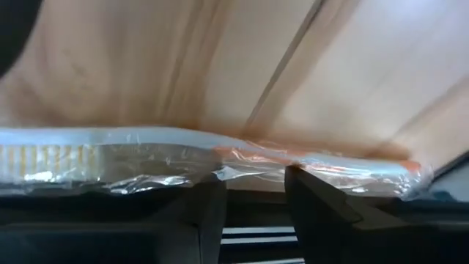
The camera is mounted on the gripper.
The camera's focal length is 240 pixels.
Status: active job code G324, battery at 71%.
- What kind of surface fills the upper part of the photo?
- a light wooden surface
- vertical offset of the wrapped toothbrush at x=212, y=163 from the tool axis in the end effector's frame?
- You need 1.1 centimetres up.
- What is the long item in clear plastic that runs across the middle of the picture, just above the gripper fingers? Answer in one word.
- Toothbrush
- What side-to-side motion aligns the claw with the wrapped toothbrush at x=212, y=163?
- About 2.0 centimetres to the left.
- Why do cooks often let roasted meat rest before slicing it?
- Resting helps the meat hold on to more of its juices when it is cut.
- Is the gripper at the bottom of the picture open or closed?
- The gripper is partly open, with a gap between its two black fingers.
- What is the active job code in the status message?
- G324
